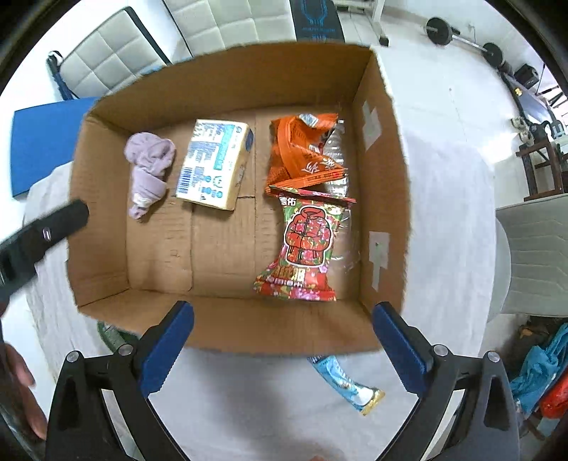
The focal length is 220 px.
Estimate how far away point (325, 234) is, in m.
0.200
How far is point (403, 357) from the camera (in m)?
0.067
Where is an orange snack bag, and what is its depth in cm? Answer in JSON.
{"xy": [298, 164], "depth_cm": 18.7}
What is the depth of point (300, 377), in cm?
22.6
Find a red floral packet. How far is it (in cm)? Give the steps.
Location: (312, 215)
Opposite edges: (295, 298), (313, 191)
Span in pixels = sqrt((313 - 295)**2 + (298 - 191)**2) = 109 px
True span ~ 10.1 cm
Distance from the camera = focal length * true span / span in pixels = 220 * 10.1 / 109 = 20.4 cm
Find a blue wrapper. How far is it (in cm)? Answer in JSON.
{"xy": [364, 397], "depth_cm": 19.8}
